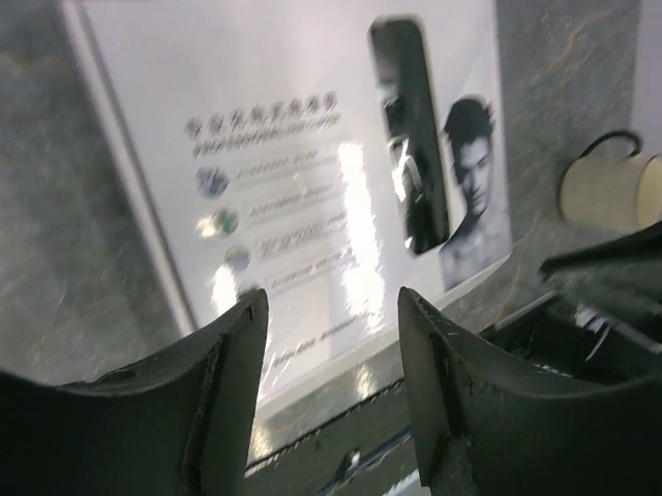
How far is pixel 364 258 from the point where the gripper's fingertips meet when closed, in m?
0.116

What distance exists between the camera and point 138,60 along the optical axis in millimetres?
172

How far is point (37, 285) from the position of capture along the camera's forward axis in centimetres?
21.7

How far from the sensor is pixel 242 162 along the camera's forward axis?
0.673ft

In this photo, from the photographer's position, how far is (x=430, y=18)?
25.9 centimetres

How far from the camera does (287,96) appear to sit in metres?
0.213

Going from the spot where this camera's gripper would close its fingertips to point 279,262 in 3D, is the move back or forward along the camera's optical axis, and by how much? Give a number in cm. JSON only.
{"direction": "forward", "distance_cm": 7.9}

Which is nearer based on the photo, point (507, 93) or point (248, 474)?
point (248, 474)

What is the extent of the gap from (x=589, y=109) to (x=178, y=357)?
0.588 meters

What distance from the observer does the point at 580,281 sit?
27.4 cm

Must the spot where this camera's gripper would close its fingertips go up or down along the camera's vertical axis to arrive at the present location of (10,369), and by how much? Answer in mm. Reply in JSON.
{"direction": "down", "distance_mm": 46}

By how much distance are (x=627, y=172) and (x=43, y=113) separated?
1.725ft

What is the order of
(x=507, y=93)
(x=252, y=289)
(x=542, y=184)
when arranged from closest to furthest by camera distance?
(x=252, y=289) < (x=507, y=93) < (x=542, y=184)

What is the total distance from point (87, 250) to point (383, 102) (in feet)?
0.637

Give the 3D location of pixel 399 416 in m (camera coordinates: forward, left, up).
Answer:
(0.403, -0.063, -0.167)

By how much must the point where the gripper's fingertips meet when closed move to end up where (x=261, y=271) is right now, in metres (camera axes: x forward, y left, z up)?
(0.073, 0.040, 0.007)

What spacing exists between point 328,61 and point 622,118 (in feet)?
1.766

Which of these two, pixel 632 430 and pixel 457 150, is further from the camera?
pixel 457 150

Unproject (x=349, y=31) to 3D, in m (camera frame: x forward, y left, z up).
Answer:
(0.228, -0.007, 0.124)

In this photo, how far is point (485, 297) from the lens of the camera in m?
0.453

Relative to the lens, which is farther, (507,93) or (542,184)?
(542,184)

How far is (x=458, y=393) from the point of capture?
77 mm

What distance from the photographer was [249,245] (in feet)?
0.708

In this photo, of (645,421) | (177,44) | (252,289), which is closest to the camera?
(645,421)

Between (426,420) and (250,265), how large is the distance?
0.456ft

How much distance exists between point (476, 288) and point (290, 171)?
0.295 metres

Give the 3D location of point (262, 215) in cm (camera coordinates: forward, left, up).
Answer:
(21.7, 4.0, 1.8)
